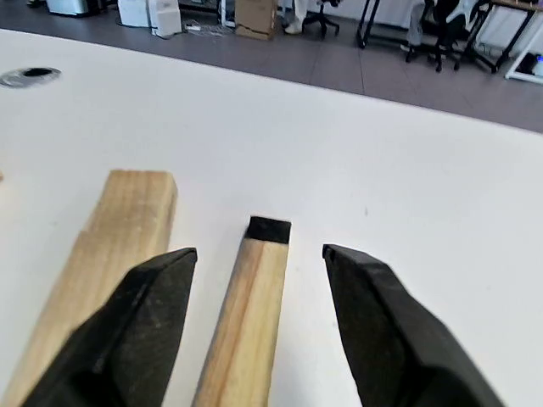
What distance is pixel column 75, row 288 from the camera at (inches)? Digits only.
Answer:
4.8
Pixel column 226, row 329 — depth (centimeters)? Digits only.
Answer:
11.9
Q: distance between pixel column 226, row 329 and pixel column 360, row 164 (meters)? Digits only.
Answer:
0.189
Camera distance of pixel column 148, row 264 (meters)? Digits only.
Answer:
0.076
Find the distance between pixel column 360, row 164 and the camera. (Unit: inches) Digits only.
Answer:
9.4
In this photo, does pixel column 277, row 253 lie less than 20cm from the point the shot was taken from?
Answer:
Yes
